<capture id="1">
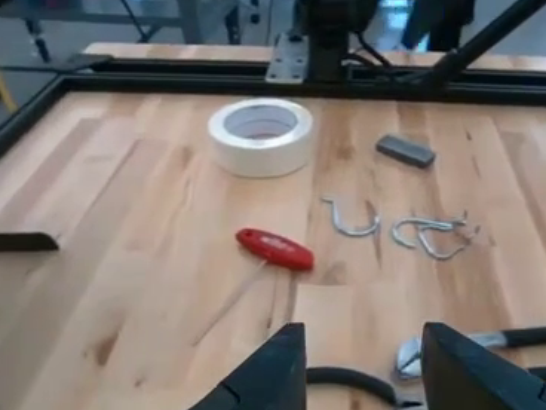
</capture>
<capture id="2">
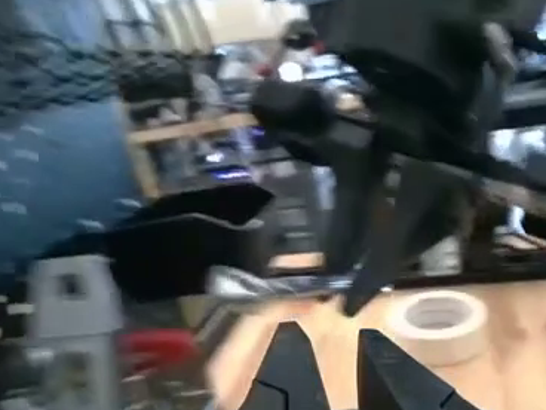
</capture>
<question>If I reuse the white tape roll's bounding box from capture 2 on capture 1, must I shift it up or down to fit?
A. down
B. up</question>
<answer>B.</answer>
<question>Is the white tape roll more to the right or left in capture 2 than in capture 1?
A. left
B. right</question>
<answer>B.</answer>
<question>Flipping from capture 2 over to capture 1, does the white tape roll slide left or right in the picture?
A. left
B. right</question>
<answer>A.</answer>
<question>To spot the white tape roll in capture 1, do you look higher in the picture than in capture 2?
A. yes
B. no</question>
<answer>A.</answer>
